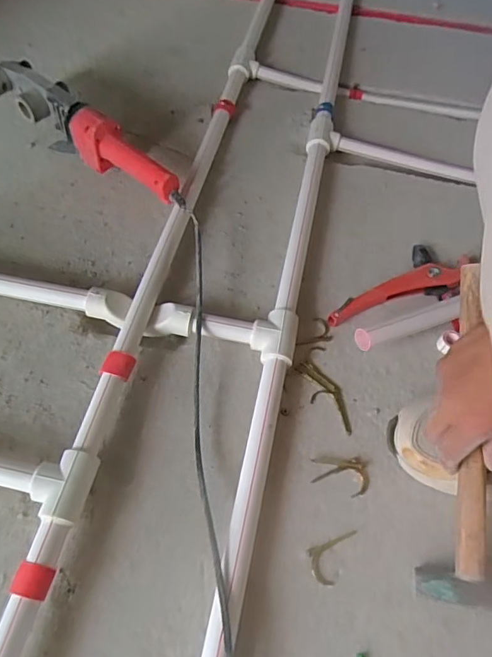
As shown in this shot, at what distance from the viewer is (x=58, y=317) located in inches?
23.41

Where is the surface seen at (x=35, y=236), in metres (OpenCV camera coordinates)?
(-0.285, -0.125, 0.662)

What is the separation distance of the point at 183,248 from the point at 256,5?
0.719m

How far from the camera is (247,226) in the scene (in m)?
0.685

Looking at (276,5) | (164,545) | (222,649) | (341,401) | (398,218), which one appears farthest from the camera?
(276,5)

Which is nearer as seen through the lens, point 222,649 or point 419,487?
point 222,649

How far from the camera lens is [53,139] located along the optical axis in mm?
750

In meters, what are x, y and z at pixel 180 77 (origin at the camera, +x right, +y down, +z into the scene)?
(-0.117, -0.445, 0.866)

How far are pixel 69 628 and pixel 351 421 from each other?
334 millimetres

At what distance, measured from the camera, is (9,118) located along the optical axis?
2.555 ft

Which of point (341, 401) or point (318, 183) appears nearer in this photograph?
point (341, 401)

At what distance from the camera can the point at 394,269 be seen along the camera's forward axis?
2.212 ft

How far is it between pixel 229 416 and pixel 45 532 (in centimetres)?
20.8

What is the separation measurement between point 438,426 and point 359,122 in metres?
0.601

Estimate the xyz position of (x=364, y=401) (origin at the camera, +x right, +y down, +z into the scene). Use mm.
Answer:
(135, 83, 557)

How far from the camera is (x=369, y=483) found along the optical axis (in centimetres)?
50.7

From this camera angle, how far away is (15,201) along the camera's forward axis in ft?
2.268

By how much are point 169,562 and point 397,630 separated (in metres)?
0.214

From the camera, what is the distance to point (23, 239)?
65.9cm

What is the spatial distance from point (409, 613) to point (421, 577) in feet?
0.118

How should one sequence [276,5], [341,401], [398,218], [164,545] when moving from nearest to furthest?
[164,545] < [341,401] < [398,218] < [276,5]

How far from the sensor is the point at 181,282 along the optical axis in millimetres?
633

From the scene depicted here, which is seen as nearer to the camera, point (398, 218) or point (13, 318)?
point (13, 318)
